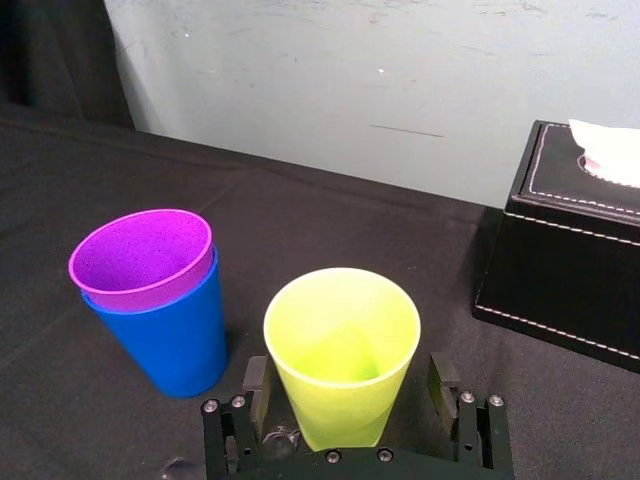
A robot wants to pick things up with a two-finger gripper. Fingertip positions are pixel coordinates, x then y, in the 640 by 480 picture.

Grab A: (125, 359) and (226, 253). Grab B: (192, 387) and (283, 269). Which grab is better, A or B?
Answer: A

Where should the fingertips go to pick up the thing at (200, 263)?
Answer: [[69, 325], [239, 262]]

